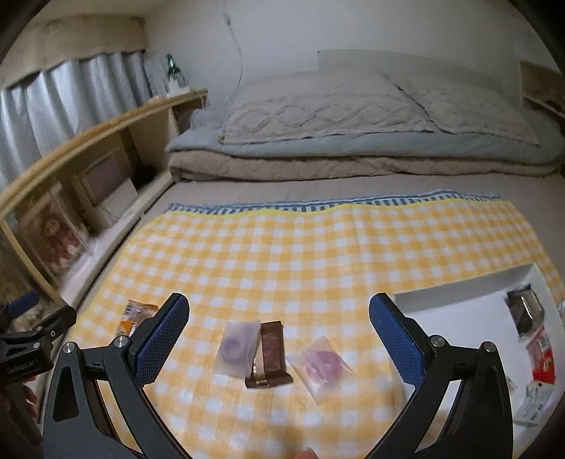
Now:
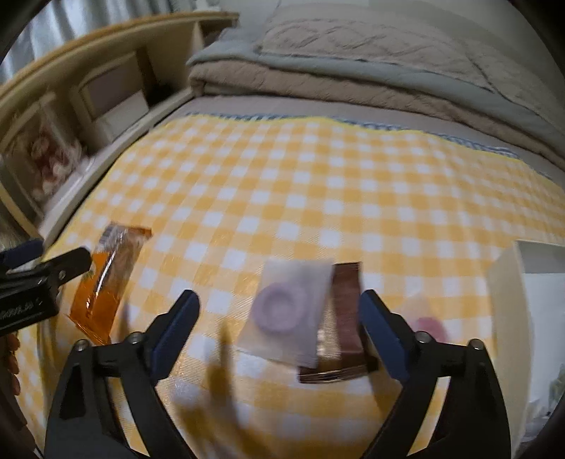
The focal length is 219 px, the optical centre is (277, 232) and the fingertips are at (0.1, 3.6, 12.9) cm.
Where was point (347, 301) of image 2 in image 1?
[270, 343]
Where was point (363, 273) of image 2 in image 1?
[285, 327]
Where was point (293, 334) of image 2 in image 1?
[241, 361]
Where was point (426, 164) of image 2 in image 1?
[345, 237]
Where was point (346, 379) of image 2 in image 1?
[274, 385]
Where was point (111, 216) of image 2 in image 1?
[126, 295]
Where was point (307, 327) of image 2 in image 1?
[246, 357]
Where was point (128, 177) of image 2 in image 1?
[133, 265]
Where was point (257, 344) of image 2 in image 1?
[223, 367]
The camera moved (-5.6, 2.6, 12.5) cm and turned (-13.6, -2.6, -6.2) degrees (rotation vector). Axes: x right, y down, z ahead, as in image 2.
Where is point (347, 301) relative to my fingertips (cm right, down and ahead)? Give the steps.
In image 1: (270, 343)
Lens distortion: too large to triangulate
Estimated depth ~ 14.0 cm
Right of the camera ~ 4.8 cm
Down from the camera ~ 4.8 cm
Offset = (right, down, depth) - fingertips = (4.8, 4.8, 14.0) - (0.1, 3.6, 12.9) = (4.7, 1.2, 1.1) cm
Between the fingers? maybe
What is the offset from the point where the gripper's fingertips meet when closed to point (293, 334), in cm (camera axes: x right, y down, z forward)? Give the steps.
In image 1: (241, 361)
Lens distortion: too large to triangulate
Estimated depth ~ 12.5 cm
Right of the camera ~ 1.0 cm
Down from the camera ~ 6.4 cm
Offset = (right, down, depth) - fingertips = (1.0, 6.4, 12.5) - (0.1, 3.6, 12.9) = (0.9, 2.8, -0.4) cm
Between the fingers? no
